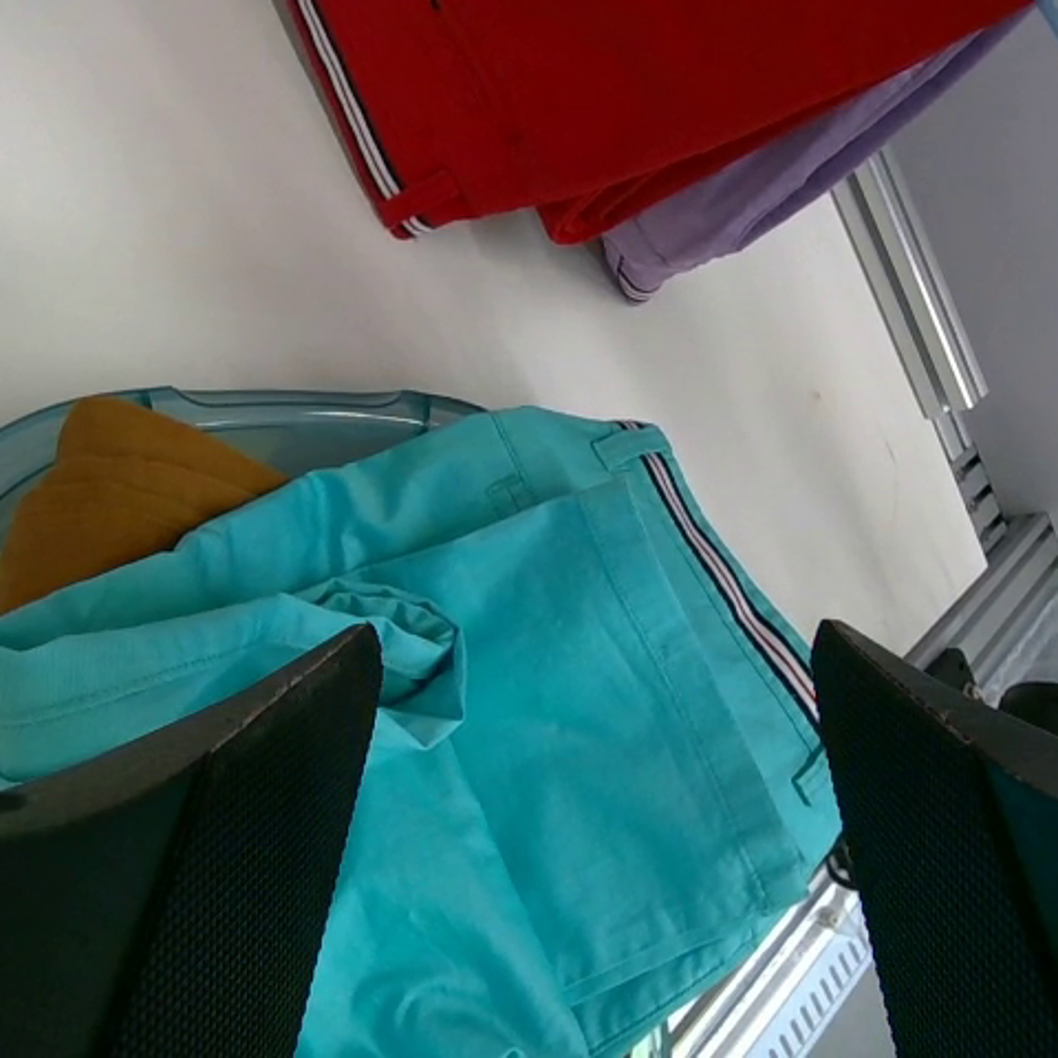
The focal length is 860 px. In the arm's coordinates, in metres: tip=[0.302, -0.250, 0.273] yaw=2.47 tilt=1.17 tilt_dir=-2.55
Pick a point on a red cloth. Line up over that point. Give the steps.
Red cloth: pixel (567, 109)
Spot straight below the gripper: (233, 677)
Offset right in the picture ≈ 0.075 m
Offset up in the picture ≈ 0.213 m
Picture right, in the arm's axes = (cos(yaw), sin(yaw)) = (cos(2.47), sin(2.47)) = (-0.783, 0.622)
Picture up, in the arm's axes = (-sin(yaw), cos(yaw)) = (-0.622, -0.783)
Move = offset right × picture right + offset up × picture up = 0.075 × (-0.783, 0.622) + 0.213 × (-0.622, -0.783) = (-0.191, -0.120) m
New position = tip + move = (0.302, -0.250) + (-0.191, -0.120) = (0.111, -0.370) m
Distance to move = √((-0.191)² + (-0.120)²) = 0.226 m
Lined up already (within 0.02 m)? 0.226 ≥ 0.02, so no
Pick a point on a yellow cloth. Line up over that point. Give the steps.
Yellow cloth: pixel (137, 479)
Spot straight below the gripper: (233, 677)
Offset right in the picture ≈ -0.056 m
Offset up in the picture ≈ 0.054 m
Picture right, in the arm's axes = (cos(yaw), sin(yaw)) = (cos(2.47), sin(2.47)) = (-0.783, 0.622)
Picture up, in the arm's axes = (-sin(yaw), cos(yaw)) = (-0.622, -0.783)
Move = offset right × picture right + offset up × picture up = -0.056 × (-0.783, 0.622) + 0.054 × (-0.622, -0.783) = (0.010, -0.077) m
New position = tip + move = (0.302, -0.250) + (0.010, -0.077) = (0.312, -0.327) m
Distance to move = √(0.010² + (-0.077)²) = 0.078 m
Lined up already (within 0.02 m)? 0.078 ≥ 0.02, so no
